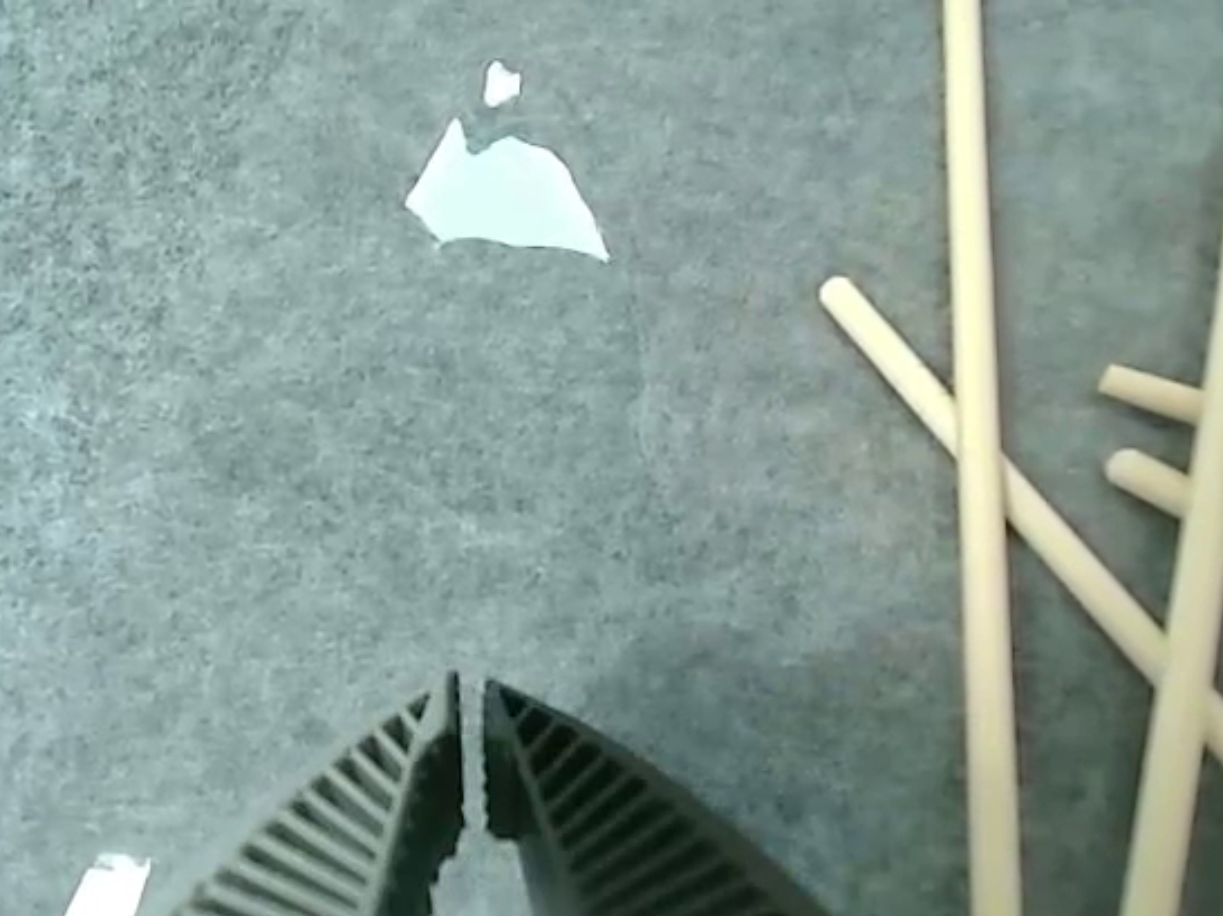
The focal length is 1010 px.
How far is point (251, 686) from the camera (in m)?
0.153
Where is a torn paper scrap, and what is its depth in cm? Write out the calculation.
Location: (511, 191)
Edges: (505, 243), (517, 141)
Size in pixels = sqrt((517 - 505)^2 + (243 - 141)^2) = 103 px
Actual size ≈ 1.7 cm
Depth = focal length * actual size / size in pixels = 1010 * 1.7 / 103 = 16.7 cm
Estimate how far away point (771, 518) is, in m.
0.144
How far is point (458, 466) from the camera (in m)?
0.154
